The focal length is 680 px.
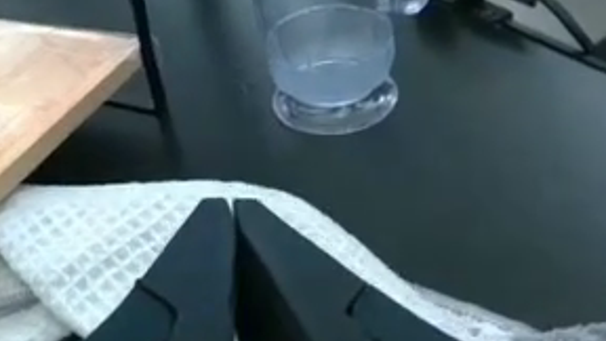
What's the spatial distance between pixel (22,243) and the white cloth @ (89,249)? Around 3.0 cm
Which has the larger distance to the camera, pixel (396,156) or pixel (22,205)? Pixel (396,156)
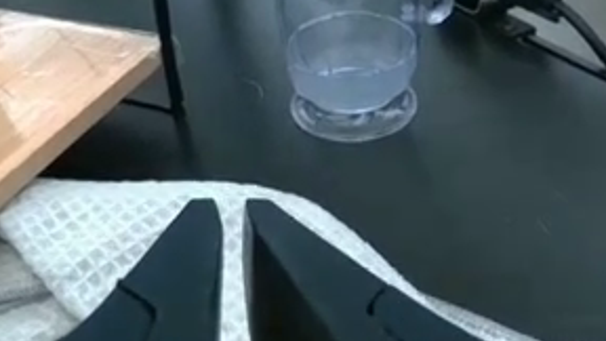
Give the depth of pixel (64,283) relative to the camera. Around 26.6 cm
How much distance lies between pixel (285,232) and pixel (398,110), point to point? Around 28.2 cm
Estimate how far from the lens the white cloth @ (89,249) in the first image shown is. Around 27.4 cm
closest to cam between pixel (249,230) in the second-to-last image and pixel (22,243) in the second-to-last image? Pixel (249,230) in the second-to-last image
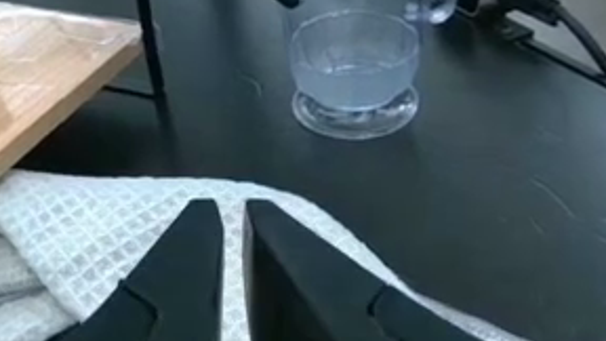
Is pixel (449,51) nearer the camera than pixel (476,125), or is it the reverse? Pixel (476,125)
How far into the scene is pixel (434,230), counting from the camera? Around 30.8 cm
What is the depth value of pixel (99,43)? Around 36.0 cm
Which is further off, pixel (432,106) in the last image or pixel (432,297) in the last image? Pixel (432,106) in the last image
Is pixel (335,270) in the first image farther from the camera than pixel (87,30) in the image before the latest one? Nope
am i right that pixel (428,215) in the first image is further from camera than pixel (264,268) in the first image Yep
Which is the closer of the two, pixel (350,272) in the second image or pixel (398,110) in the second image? Pixel (350,272) in the second image
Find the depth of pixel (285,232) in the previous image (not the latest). Around 9.4 cm
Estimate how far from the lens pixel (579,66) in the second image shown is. Around 40.4 cm
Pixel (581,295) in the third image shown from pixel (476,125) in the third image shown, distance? Around 11.0 cm
